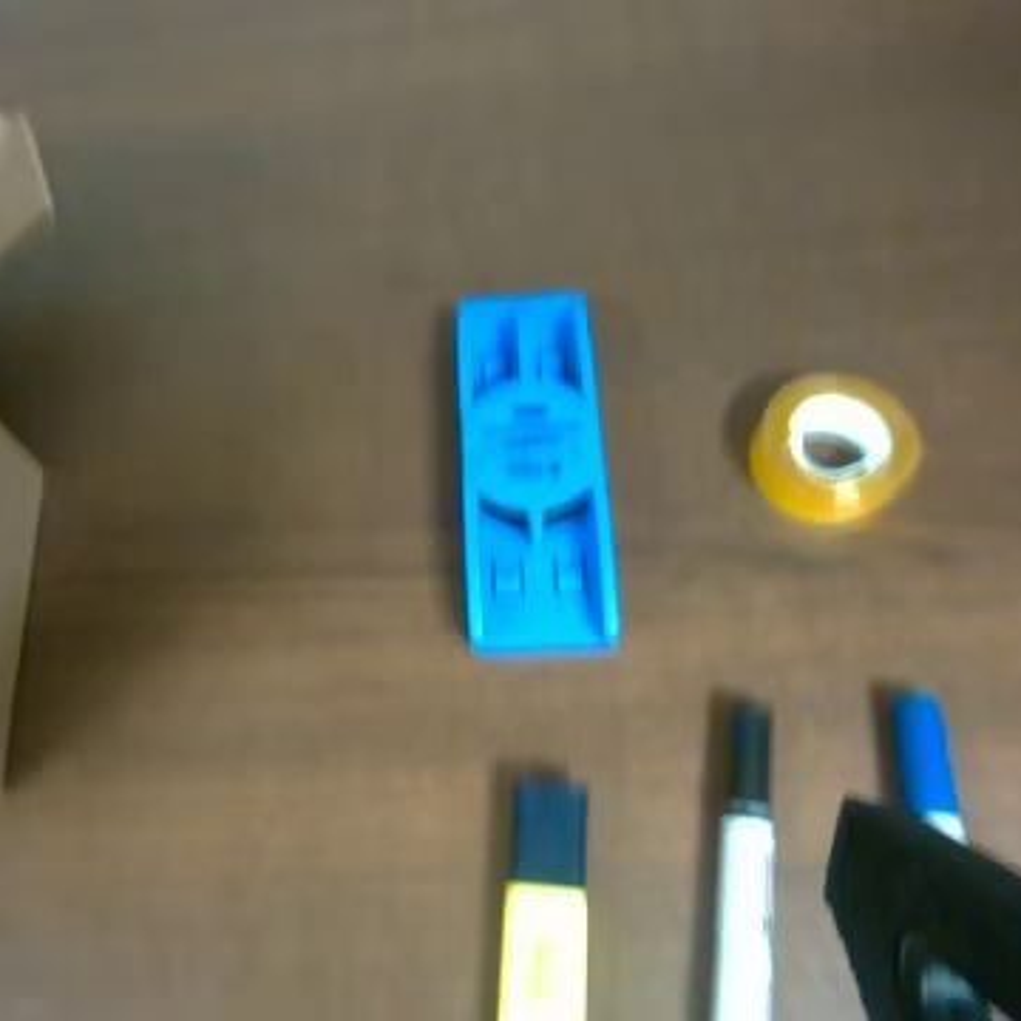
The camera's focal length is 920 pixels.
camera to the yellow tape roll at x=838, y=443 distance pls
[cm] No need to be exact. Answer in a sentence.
The estimated depth of the yellow tape roll at x=838, y=443 from the camera is 35 cm.
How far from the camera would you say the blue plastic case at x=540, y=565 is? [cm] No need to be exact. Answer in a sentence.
The blue plastic case at x=540, y=565 has a depth from the camera of 34 cm.
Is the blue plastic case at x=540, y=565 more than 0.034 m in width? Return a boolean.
true
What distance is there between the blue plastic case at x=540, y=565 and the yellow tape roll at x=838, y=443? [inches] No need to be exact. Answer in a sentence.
As the crow flies, the blue plastic case at x=540, y=565 to the yellow tape roll at x=838, y=443 is 5 in.
